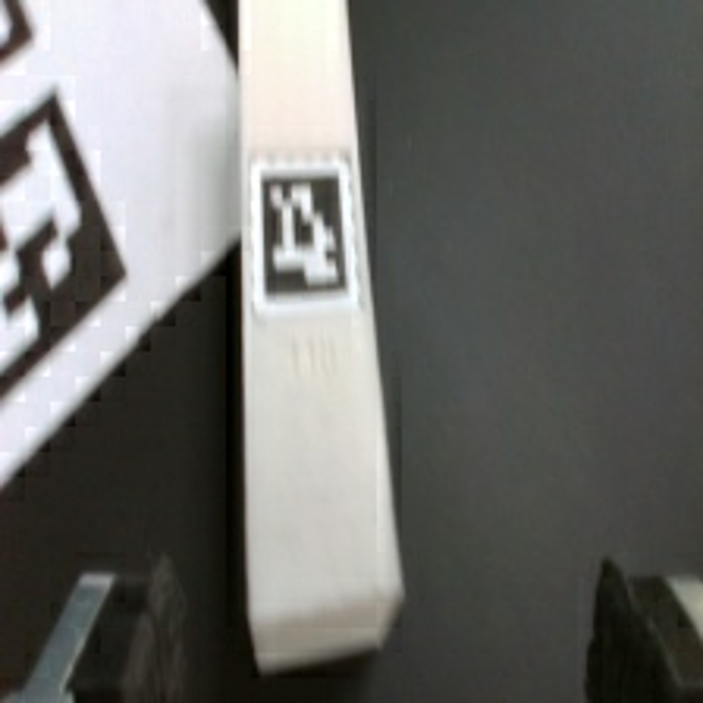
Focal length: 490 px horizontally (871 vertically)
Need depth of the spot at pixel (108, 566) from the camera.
Roughly 0.12 m from the viewpoint.

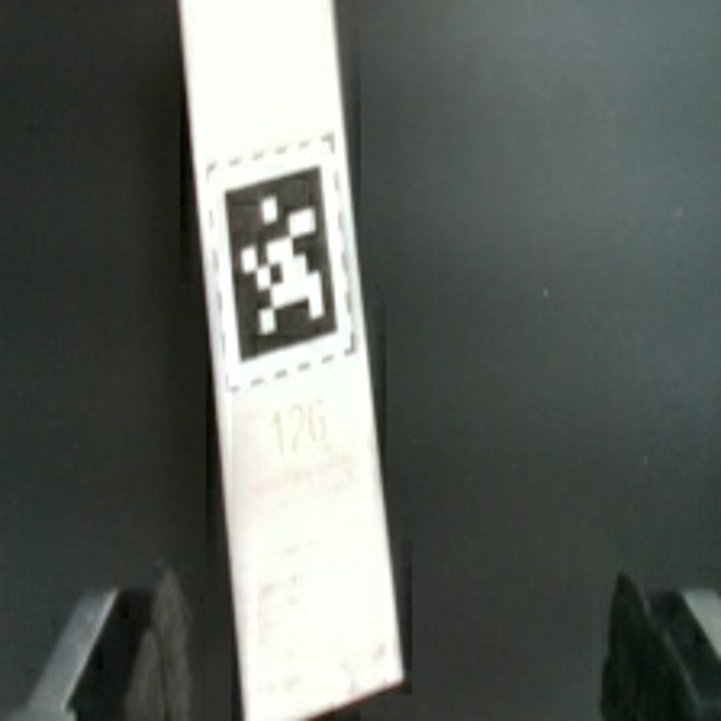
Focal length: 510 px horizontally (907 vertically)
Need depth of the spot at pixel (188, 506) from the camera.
Roughly 0.13 m from the viewpoint.

